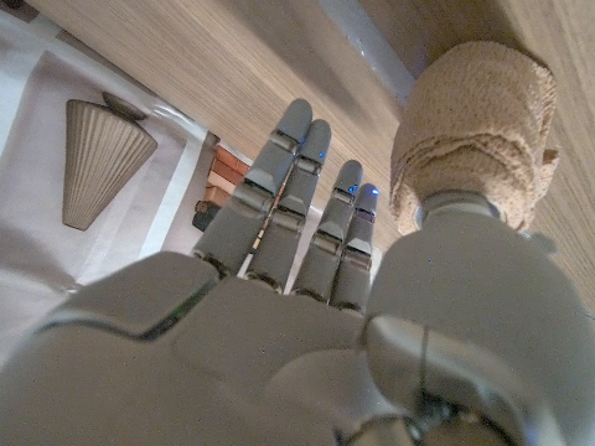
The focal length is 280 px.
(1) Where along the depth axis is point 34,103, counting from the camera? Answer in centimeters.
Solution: 29.4 cm.
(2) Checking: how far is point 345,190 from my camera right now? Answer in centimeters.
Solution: 13.3 cm.
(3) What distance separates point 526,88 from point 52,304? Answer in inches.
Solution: 16.3 in.
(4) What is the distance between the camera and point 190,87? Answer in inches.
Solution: 11.4 in.
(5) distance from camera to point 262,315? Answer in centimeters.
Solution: 7.0 cm.
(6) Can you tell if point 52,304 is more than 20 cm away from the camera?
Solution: Yes.
